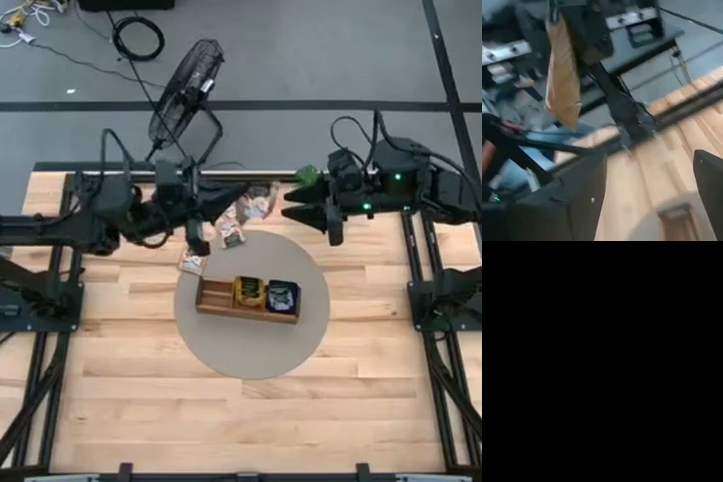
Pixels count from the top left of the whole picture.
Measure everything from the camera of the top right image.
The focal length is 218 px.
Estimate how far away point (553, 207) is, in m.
0.050
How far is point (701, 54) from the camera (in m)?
2.782
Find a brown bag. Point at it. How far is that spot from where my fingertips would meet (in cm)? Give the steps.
Where the fingertips would meet: pixel (653, 158), depth ≈ 10.9 cm
Brown bag: pixel (562, 69), depth ≈ 15.2 cm
Ahead = object depth − fingertip depth = 15.2 − 10.9 = 4.3 cm
Right of the fingertips ≈ -6.0 cm
Down from the fingertips ≈ -5.5 cm
Straight-line distance = √(ahead² + right² + down²) = √(4.3² + (-6.0)² + (-5.5)²) = 9.2 cm
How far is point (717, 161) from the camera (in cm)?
8.9
